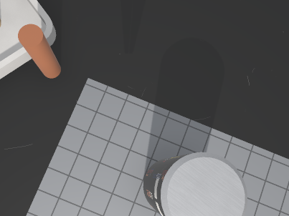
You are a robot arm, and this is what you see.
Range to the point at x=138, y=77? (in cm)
about 33.3 centimetres
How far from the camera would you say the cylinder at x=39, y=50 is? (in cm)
about 25.0 centimetres
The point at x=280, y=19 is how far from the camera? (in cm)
about 37.6 centimetres
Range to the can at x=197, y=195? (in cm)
about 18.8 centimetres
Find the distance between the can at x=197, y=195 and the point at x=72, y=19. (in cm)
about 27.0 centimetres
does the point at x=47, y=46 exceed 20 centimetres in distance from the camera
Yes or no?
yes
